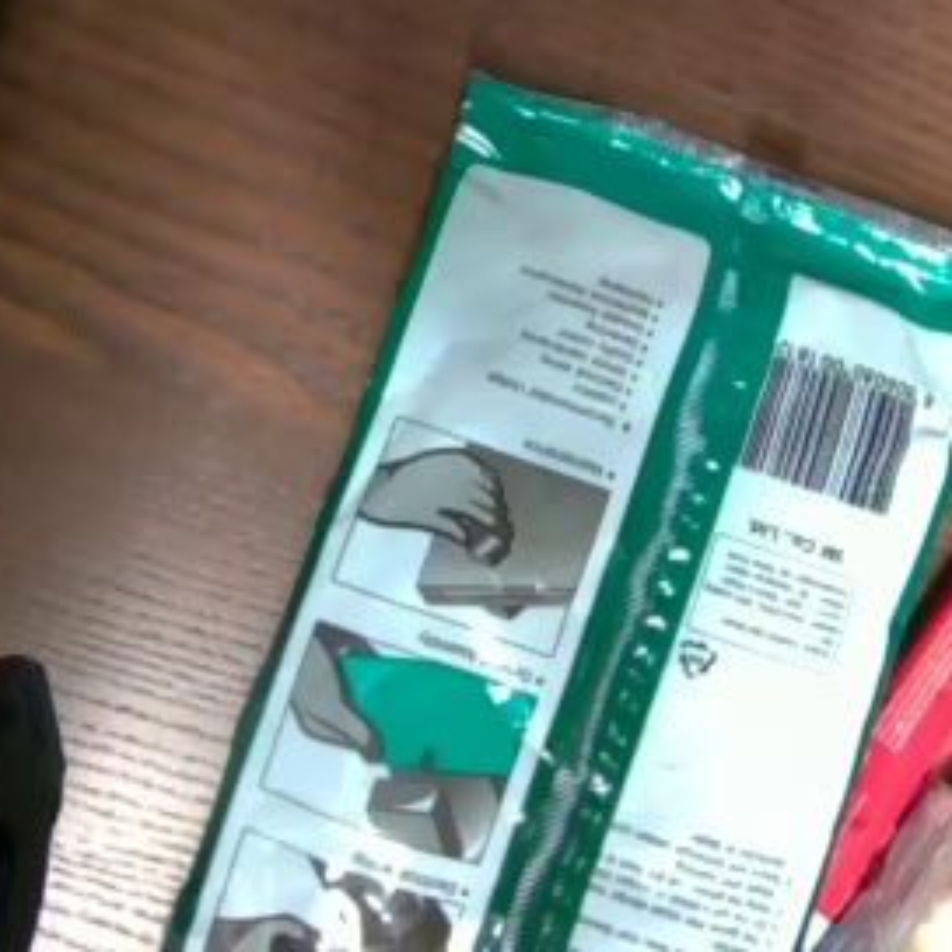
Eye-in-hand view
### To bring the green packet to the barcode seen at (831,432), is the motion to the right or to the left in the image?
right

### Is the barcode under 7 centimeters wide? Write 1 for yes and 0 for no.
1

### When the green packet is moved to the barcode, is the motion up or down in the image?
up

